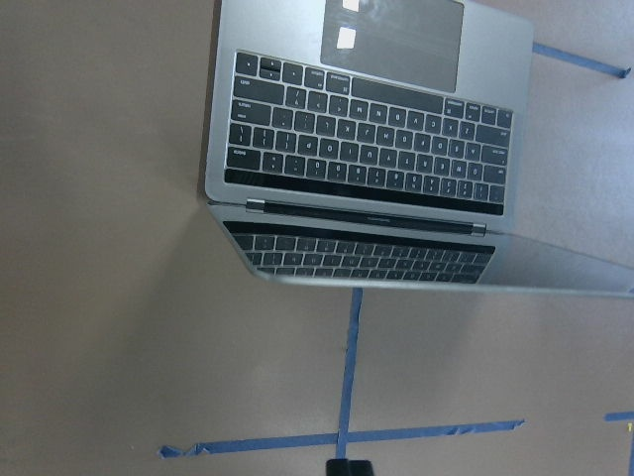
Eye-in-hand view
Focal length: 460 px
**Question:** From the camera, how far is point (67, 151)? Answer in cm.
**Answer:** 33.3

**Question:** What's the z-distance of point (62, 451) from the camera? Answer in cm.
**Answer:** 34.4

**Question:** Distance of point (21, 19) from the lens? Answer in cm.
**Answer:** 31.9

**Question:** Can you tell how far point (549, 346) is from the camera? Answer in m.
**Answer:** 0.502

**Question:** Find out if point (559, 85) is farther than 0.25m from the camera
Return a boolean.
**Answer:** true

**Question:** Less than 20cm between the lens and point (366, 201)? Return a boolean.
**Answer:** false

